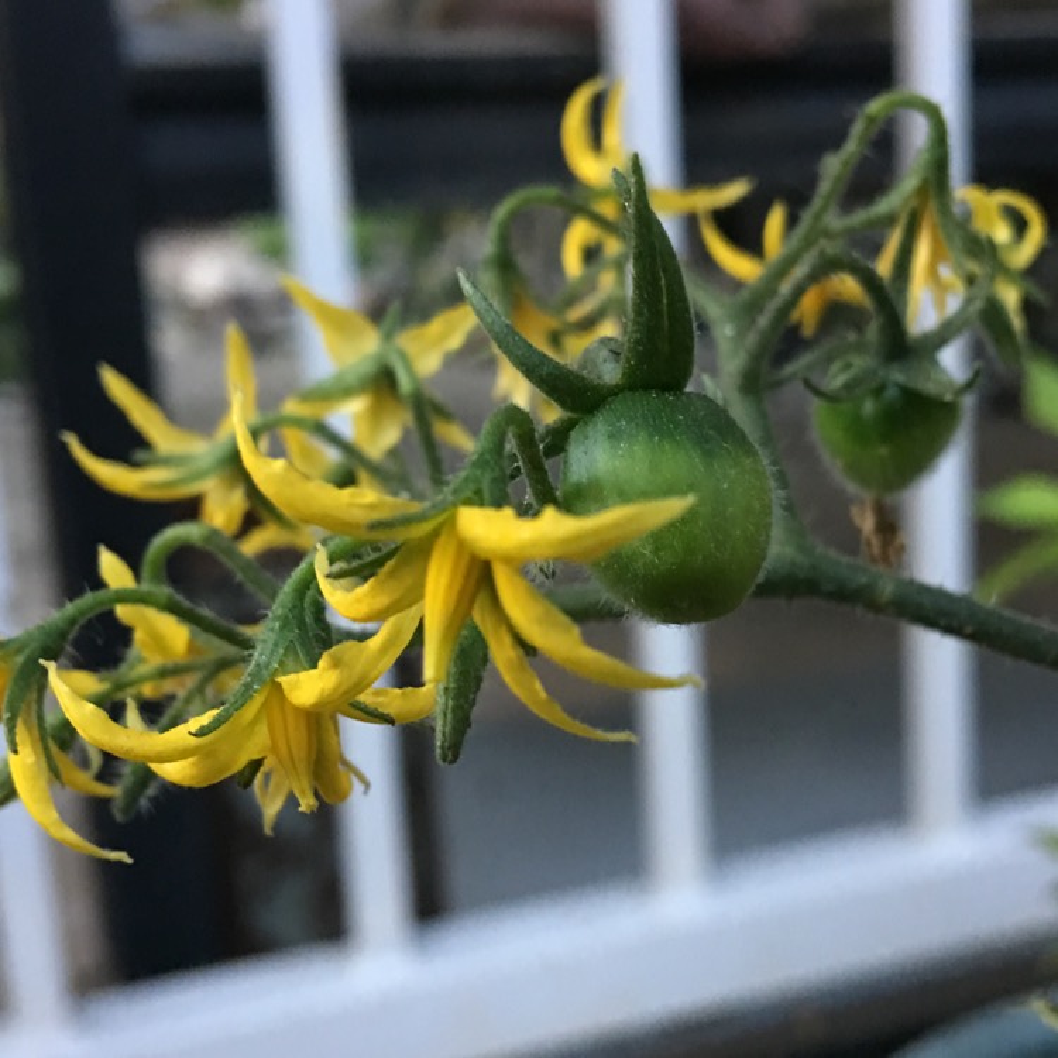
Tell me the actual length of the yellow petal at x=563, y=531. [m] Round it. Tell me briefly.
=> I make the yellow petal at x=563, y=531 about 0.01 m.
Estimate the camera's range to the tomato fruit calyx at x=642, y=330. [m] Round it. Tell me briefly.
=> The camera is 0.11 m from the tomato fruit calyx at x=642, y=330.
